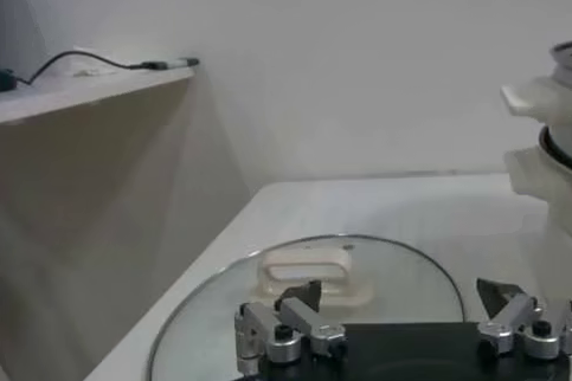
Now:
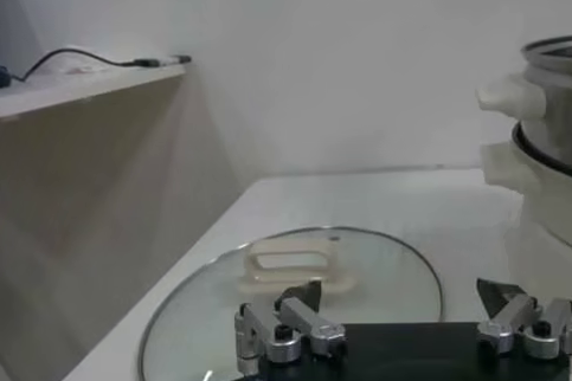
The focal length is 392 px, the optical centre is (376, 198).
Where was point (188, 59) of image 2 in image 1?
[196, 62]
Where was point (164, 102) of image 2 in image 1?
[171, 105]
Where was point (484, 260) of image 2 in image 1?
[505, 271]
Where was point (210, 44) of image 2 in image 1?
[218, 46]
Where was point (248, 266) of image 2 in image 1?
[260, 277]
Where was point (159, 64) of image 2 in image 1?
[167, 67]
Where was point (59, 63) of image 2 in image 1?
[66, 65]
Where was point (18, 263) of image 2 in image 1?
[23, 268]
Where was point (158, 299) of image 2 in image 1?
[166, 310]
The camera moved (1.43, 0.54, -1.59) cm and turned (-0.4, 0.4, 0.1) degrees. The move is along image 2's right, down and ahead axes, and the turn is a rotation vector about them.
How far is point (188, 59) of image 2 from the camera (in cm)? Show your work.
Match in image 1: (196, 62)
Lens distortion: small
Corrected for the turn = (196, 62) rotated by (0.4, -0.4, -0.1) degrees = (192, 59)
Shift in x = 192 - 188 = 4 px, too small to triangulate
Estimated depth ≈ 64.6 cm
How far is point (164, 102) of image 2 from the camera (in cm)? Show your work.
Match in image 1: (171, 105)
Lens distortion: small
Corrected for the turn = (171, 105) rotated by (0.4, -0.4, -0.1) degrees = (167, 102)
Shift in x = 167 - 164 = 3 px, too small to triangulate
Estimated depth ≈ 68.4 cm
